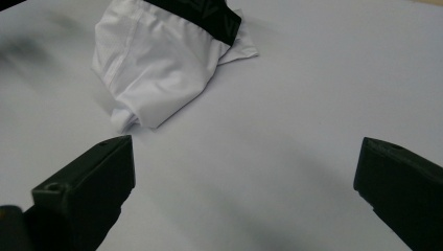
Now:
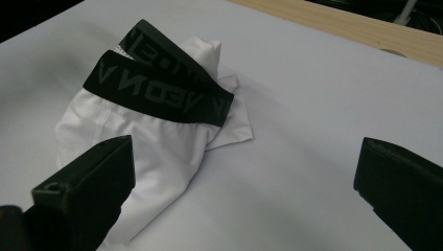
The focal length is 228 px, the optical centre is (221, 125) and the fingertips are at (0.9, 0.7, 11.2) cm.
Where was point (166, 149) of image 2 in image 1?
[189, 47]
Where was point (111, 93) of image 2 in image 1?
out of view
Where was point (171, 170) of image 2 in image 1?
[192, 71]
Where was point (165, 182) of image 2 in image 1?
[186, 81]
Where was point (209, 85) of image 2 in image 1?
[222, 1]
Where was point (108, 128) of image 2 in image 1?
[141, 23]
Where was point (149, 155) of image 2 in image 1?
[174, 54]
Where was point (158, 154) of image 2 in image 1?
[181, 54]
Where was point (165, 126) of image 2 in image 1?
[188, 26]
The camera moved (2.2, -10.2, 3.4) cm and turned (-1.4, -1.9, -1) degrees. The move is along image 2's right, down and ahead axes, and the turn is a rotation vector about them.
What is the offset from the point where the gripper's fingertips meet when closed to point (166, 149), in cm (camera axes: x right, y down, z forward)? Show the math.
In image 1: (189, 47)
Lens distortion: small
Without the rotation = (189, 47) rotated by (1.4, 1.9, 1) degrees = (198, 41)
Shift in y = 41 - 149 = -108 px
Pixels from centre = 41 - 125 = -84 px
Depth = (focal length × move down - pixels from centre × move ahead) / shift = (228 × (-10.2) - (-84) × 3.4) / (-108) = (-2325.6 - (-285.6)) / (-108) = -2040 / (-108) = 18.9 cm
Right of the camera = (x - centre x) × depth / focal length = (166 - 221) × 18.9 / 228 = -4.6 cm
Down from the camera = (y - centre y) × depth / focal length = (149 - 125) × 18.9 / 228 = 2.0 cm
Offset = (right, down, depth) - fingertips = (-4.6, 2.0, 18.9) - (0.9, 0.7, 11.2) = (-5.5, 1.3, 7.7) cm
Between the fingers? no
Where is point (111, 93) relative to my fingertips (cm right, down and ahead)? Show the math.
In image 1: out of view, so can't triangulate
Depth ≈ 16.7 cm
Right of the camera = (x - centre x) × depth / focal length = (111 - 221) × 16.7 / 228 = -8.1 cm
Down from the camera = (y - centre y) × depth / focal length = (93 - 125) × 16.7 / 228 = -2.3 cm
Offset = (right, down, depth) - fingertips = (-8.1, -2.3, 16.7) - (0.9, 0.7, 11.2) = (-9.0, -3.0, 5.5) cm
Between the fingers? no
